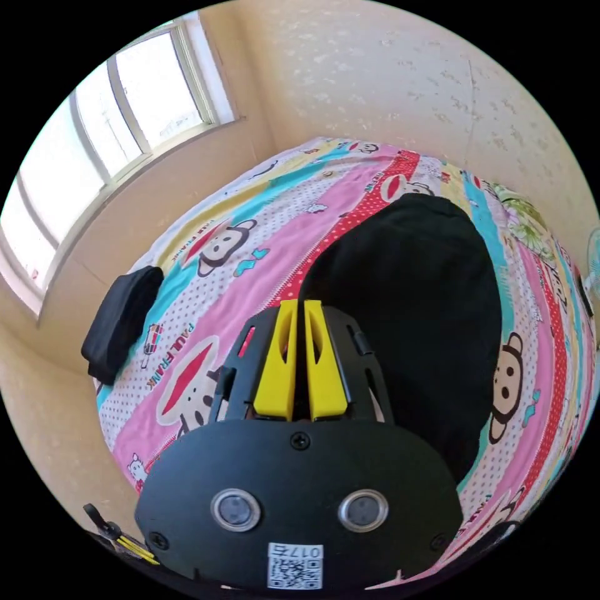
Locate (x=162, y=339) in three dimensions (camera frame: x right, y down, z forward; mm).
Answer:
(-254, 61, 258)

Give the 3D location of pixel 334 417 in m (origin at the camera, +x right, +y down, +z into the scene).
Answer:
(0.013, 0.043, 0.058)

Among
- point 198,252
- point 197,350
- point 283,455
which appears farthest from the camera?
point 198,252

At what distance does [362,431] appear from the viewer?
0.149ft

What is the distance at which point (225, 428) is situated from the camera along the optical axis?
0.151 feet

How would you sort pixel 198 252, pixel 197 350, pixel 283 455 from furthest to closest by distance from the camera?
1. pixel 198 252
2. pixel 197 350
3. pixel 283 455

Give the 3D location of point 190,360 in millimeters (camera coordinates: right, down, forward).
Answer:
(-172, 86, 233)

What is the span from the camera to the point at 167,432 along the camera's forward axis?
6.95 inches

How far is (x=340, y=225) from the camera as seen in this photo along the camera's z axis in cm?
32.6

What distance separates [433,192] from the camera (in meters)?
0.388

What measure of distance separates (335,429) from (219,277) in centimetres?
31.9

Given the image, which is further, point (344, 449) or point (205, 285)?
point (205, 285)

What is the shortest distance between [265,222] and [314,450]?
417mm

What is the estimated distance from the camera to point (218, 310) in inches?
10.62

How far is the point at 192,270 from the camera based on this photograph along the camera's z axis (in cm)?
32.7

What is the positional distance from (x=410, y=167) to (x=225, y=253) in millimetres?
759

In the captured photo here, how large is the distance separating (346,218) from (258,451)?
39.2 cm

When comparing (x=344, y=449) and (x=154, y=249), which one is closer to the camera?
(x=344, y=449)

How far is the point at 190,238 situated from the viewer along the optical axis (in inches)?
15.27

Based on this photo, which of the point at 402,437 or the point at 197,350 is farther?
the point at 197,350

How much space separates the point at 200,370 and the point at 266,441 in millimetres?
234

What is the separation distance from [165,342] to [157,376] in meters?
0.063

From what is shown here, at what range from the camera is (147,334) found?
0.870 feet
